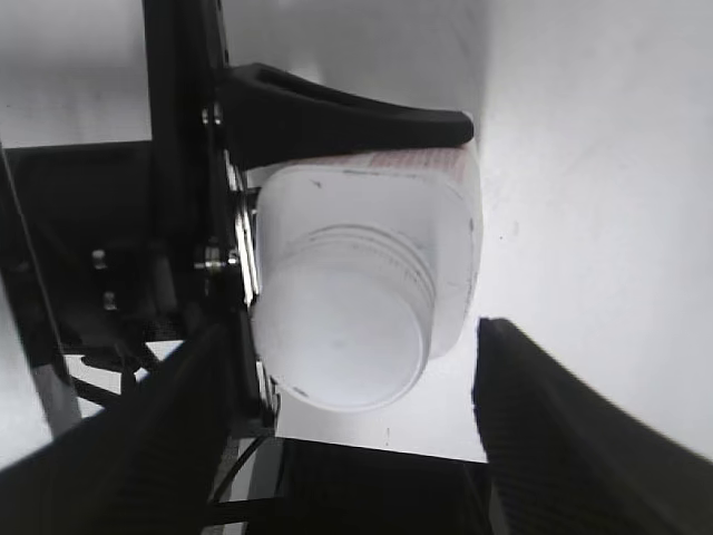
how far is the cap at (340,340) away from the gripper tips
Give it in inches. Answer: Approximately 0.4 inches
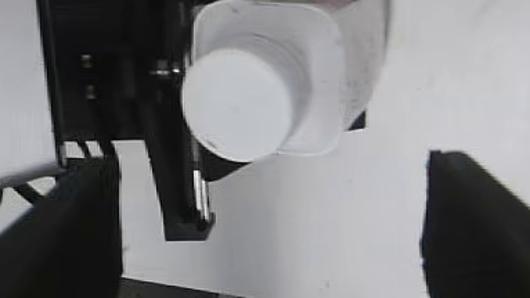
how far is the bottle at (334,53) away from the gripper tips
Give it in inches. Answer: Approximately 4.5 inches
